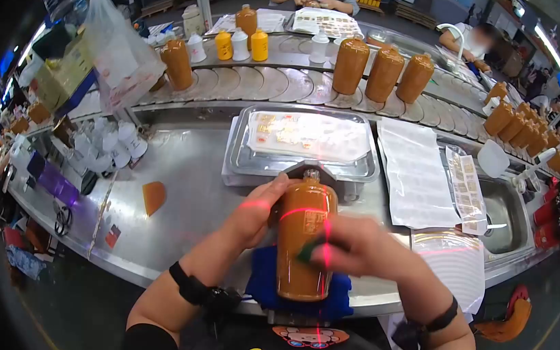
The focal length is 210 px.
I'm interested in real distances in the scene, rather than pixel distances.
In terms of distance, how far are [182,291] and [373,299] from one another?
322mm

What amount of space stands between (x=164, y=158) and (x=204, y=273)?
36.9 cm

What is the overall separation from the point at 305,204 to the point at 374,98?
0.45 metres

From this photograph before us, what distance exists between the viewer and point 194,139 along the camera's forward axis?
52.8 centimetres

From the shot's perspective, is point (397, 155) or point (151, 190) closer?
point (151, 190)

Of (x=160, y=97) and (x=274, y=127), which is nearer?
(x=274, y=127)

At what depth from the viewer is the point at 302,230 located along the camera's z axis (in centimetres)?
26.2

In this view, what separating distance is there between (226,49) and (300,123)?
1.338ft

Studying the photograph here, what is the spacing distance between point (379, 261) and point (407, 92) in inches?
22.95

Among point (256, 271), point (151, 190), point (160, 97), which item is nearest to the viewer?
point (256, 271)

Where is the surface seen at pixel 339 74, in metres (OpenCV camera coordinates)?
(0.158, -0.282, 0.524)

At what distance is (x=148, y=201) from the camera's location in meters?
0.41

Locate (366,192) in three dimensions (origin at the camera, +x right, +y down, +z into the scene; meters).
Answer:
(0.193, 0.038, 0.444)

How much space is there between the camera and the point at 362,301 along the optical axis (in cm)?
30.9

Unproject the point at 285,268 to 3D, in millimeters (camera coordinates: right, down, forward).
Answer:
(5, 127, 266)

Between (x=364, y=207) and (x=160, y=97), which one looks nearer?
(x=364, y=207)

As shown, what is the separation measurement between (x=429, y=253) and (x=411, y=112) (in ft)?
1.42

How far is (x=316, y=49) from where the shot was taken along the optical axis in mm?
607

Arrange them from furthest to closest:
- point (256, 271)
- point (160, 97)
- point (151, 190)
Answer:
point (160, 97) > point (151, 190) > point (256, 271)

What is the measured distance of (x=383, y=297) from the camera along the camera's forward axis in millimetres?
302

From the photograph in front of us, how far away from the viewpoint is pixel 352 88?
55.1cm

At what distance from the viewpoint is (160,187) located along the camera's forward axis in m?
0.42

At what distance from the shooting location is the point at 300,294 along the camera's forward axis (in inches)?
9.99
